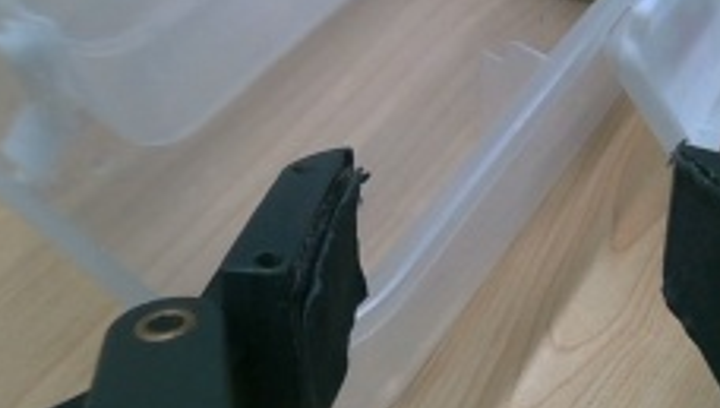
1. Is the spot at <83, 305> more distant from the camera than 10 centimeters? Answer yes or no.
Yes
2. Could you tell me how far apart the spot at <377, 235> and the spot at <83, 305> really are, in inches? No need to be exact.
The distance is about 4 inches.
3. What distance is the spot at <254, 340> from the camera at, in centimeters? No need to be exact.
Somewhere near 8 centimeters.
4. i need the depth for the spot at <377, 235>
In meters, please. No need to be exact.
Depth: 0.25 meters.
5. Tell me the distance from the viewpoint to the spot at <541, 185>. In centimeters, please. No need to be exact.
About 24 centimeters from the camera.
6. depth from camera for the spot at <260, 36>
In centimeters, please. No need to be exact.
That's 30 centimeters.
